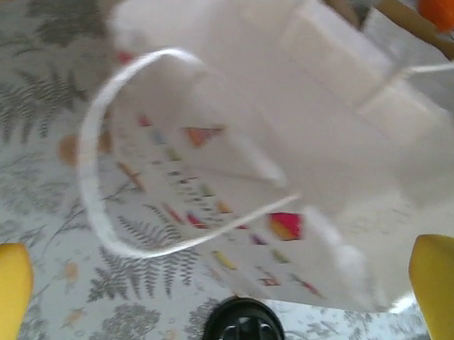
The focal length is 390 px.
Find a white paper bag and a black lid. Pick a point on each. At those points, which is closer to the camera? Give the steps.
White paper bag: pixel (243, 153), depth ≈ 20.3 cm
Black lid: pixel (241, 326), depth ≈ 39.8 cm
Depths: 20.3 < 39.8
Closer to the camera: white paper bag
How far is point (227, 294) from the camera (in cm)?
41.9
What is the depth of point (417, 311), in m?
0.456
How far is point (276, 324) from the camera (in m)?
0.409
